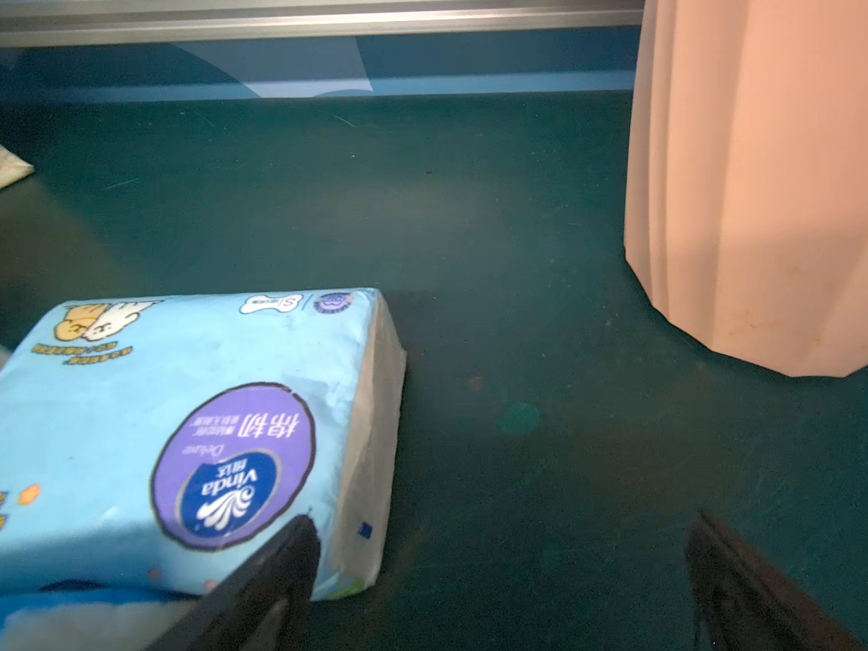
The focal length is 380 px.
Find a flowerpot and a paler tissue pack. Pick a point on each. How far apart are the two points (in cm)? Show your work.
Flowerpot: at (821, 178), depth ≈ 11.1 cm
Paler tissue pack: at (154, 426), depth ≈ 12.5 cm
Gap across the image ≈ 21.8 cm
Depth gap = 12.5 - 11.1 = 1.4 cm
Distance = √(gap across the image² + depth gap²) = √(21.8² + 1.4²) = 21.8 cm
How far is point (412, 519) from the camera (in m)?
0.163
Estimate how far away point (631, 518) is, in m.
0.160
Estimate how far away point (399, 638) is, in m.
0.140
